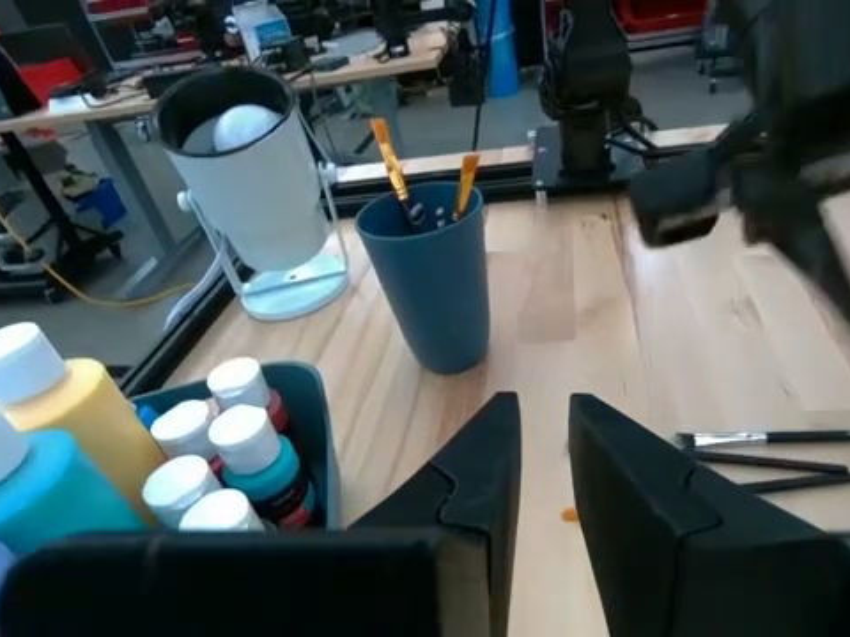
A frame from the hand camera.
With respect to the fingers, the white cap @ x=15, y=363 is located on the left.
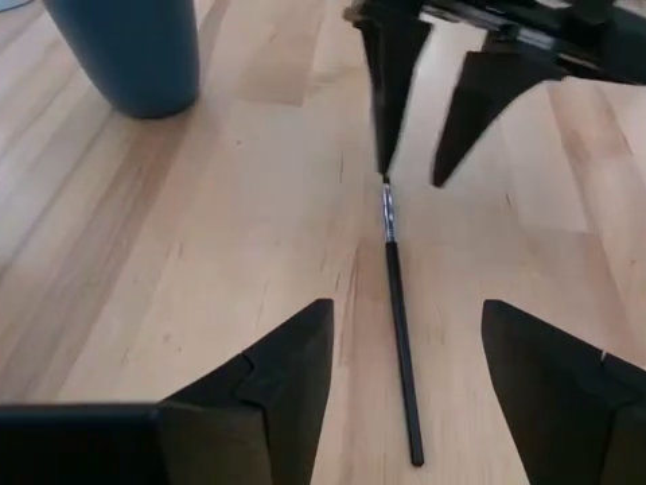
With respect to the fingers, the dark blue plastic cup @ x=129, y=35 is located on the left.
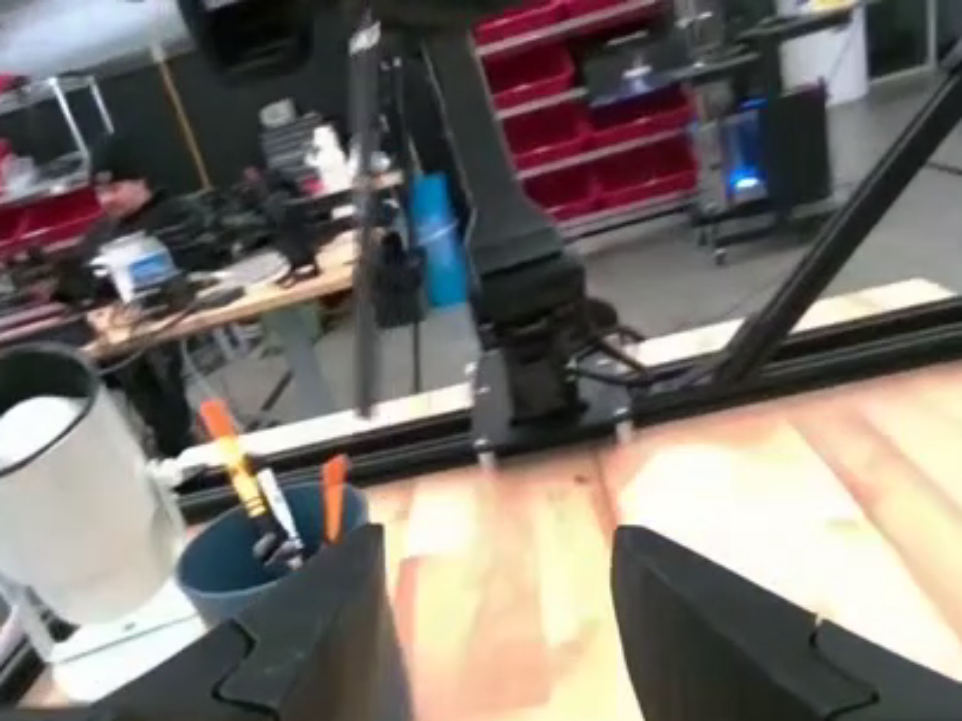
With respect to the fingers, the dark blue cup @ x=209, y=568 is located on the left.
